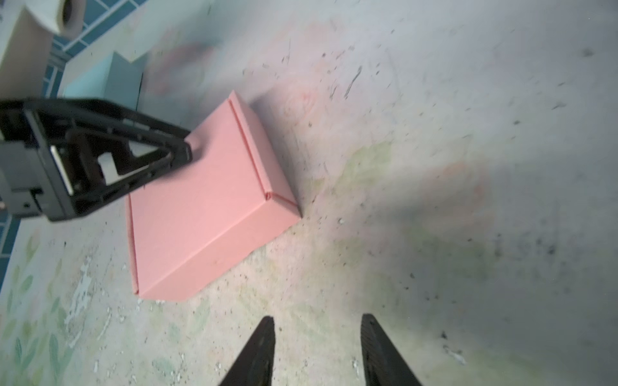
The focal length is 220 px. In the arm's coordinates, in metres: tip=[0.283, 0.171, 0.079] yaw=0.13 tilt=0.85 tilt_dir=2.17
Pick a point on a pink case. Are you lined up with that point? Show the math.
Pink case: at (211, 212)
Spot straight below the gripper: (355, 303)
Error right in the image ~ -0.094 m
Error up in the image ~ 0.061 m
Image right, in the arm's axes = (cos(yaw), sin(yaw)) = (cos(0.13), sin(0.13)) = (0.992, 0.130)
Image up, in the arm's axes = (-sin(yaw), cos(yaw)) = (-0.130, 0.992)
Move = error right * image right + error up * image up = -0.094 * (0.992, 0.130) + 0.061 * (-0.130, 0.992) = (-0.101, 0.048) m
New position = tip + move = (0.283, 0.171) + (-0.101, 0.048) = (0.182, 0.219) m
Length of the move = sqrt((-0.101)**2 + 0.048**2) = 0.112 m
Lined up (within 0.02 m)? 0.112 >= 0.02, so no
